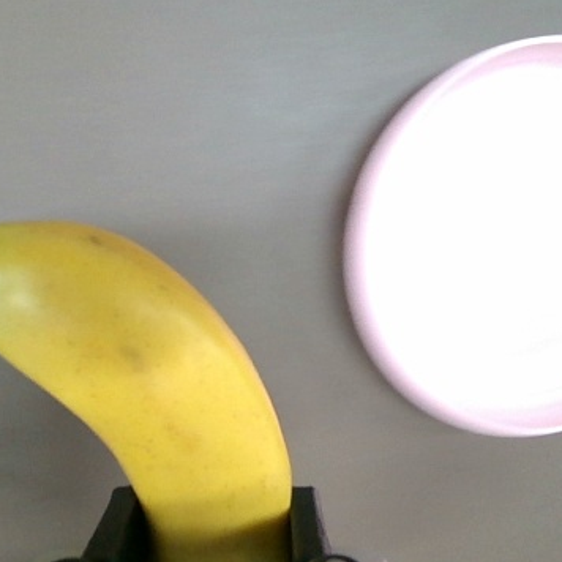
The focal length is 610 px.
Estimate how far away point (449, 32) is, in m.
0.301
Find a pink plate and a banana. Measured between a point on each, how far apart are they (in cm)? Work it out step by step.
Pink plate: pixel (542, 245), depth: about 32.0 cm
Banana: pixel (74, 303), depth: about 11.9 cm
Gap across the image: about 18.8 cm
Depth gap = 32.0 - 11.9 = 20.1 cm
Distance = sqrt(gap across the image^2 + depth gap^2) = sqrt(18.8^2 + 20.1^2) = 27.5 cm
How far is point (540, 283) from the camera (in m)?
0.323
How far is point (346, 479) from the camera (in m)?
0.340
